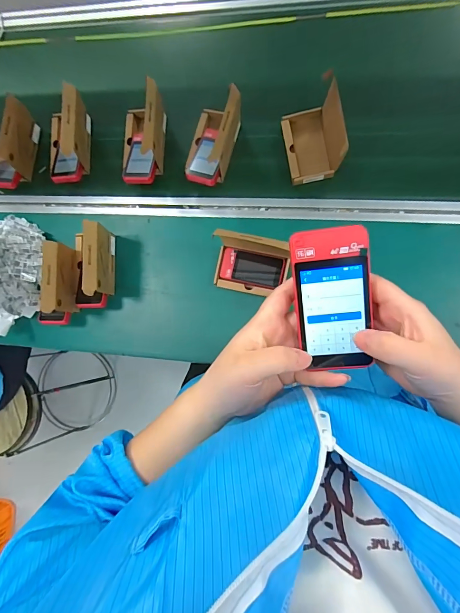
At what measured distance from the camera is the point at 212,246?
2.340ft

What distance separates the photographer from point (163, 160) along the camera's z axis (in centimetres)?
75.7

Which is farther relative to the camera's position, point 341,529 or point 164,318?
point 164,318

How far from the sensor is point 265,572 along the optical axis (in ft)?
0.56

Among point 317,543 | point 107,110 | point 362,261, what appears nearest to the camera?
point 317,543

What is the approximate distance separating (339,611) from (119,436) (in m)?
0.26

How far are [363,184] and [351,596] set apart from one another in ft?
2.17

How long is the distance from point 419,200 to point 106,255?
623mm

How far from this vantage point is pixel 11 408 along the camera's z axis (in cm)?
109.4

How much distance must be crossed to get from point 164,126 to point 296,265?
2.071 ft

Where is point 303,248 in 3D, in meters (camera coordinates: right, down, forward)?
(0.060, -0.047, 0.284)

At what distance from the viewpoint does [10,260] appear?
680 mm

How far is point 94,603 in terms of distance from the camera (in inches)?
8.14

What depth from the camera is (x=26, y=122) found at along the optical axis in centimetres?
75.0

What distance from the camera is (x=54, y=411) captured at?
62.24 inches

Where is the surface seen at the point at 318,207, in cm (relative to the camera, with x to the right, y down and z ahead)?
(17.7, -19.9, 69.9)

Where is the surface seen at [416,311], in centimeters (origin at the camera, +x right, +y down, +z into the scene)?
(14.9, 0.4, 27.7)

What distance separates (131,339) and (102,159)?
416mm

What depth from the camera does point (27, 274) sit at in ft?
2.35

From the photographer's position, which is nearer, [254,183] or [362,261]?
[362,261]

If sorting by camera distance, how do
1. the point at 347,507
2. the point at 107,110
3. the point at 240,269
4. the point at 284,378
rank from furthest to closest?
1. the point at 107,110
2. the point at 240,269
3. the point at 284,378
4. the point at 347,507

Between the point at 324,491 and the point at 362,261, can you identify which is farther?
the point at 362,261

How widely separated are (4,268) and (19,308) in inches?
4.05
